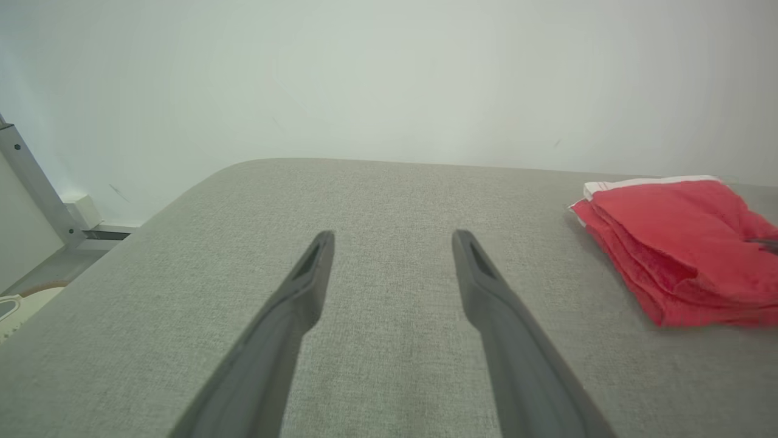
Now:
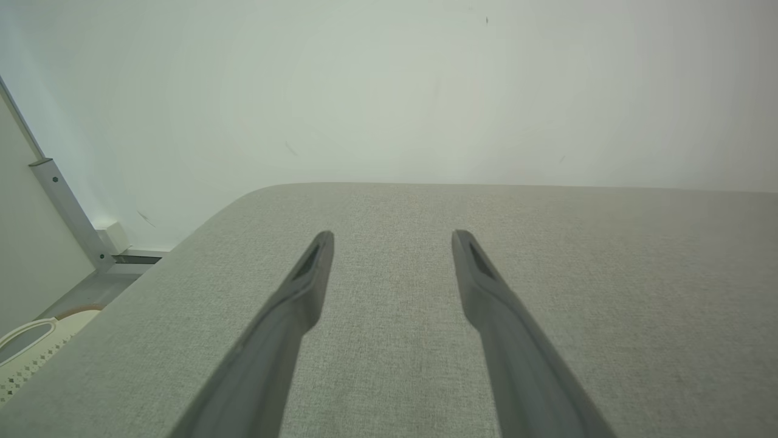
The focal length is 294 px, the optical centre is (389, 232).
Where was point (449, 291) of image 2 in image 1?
[441, 273]
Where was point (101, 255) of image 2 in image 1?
[70, 230]
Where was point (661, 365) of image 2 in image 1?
[657, 352]
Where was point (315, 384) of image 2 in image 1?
[297, 369]
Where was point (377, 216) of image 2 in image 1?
[366, 194]
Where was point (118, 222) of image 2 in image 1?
[88, 196]
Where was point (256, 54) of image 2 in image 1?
[238, 15]
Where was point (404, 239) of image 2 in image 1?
[394, 218]
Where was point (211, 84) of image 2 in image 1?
[188, 46]
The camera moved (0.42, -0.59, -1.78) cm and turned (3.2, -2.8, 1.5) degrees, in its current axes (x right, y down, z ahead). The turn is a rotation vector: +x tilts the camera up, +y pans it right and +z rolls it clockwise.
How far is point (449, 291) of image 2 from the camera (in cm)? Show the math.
Same point in image 1: (441, 273)
Lens distortion: small
With the camera's turn undone = (441, 273) rotated by (-3.2, 2.8, -1.5) degrees = (458, 289)
Shift in x = 458 − 449 = 9 px, too small to triangulate
Depth by eye ≈ 26.3 cm
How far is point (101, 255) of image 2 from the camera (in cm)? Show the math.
Same point in image 1: (70, 230)
Lens distortion: too large to triangulate
Depth by eye ≈ 83.4 cm
